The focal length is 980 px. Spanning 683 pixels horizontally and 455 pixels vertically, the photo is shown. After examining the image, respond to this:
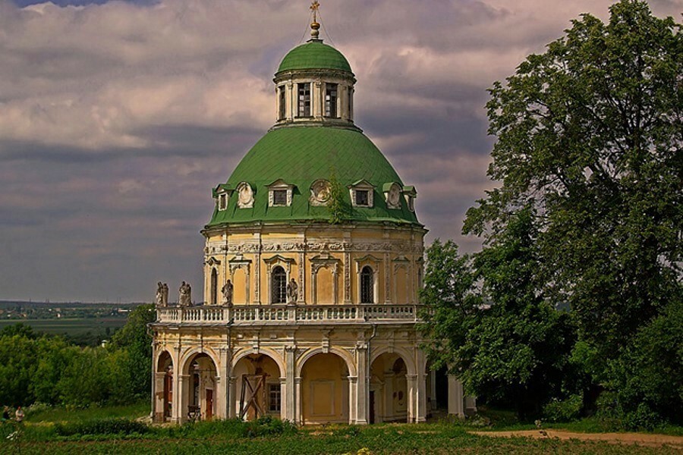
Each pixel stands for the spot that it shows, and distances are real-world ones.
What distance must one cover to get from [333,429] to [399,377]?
995 centimetres

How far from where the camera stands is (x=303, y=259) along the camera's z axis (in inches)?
1956

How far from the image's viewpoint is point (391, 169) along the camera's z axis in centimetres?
5394

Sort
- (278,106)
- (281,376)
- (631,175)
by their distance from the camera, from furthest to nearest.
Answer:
(278,106) → (281,376) → (631,175)

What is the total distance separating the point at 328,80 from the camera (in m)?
53.9

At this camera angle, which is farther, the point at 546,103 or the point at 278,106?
the point at 278,106

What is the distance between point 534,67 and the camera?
128 ft

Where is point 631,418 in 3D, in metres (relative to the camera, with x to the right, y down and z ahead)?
(10.97, 7.26, 36.97)

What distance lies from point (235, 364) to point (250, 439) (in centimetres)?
937

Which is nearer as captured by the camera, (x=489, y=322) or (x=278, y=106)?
(x=489, y=322)

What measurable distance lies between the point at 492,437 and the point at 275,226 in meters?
18.1

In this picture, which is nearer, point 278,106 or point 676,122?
point 676,122

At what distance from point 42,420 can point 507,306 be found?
27424mm

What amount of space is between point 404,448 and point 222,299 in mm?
20289

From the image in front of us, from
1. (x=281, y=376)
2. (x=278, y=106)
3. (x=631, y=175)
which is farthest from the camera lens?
(x=278, y=106)

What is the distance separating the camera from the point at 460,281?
4288 cm

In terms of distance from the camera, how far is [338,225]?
163 ft

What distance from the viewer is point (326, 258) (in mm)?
49844

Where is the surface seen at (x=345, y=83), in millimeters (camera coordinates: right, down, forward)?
(233, -8029, 54469)

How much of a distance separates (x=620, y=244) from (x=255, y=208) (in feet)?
70.5

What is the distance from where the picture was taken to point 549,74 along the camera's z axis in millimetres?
38250

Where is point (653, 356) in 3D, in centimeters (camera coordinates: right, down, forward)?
(1097, 456, 3434)

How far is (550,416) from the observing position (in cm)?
4109
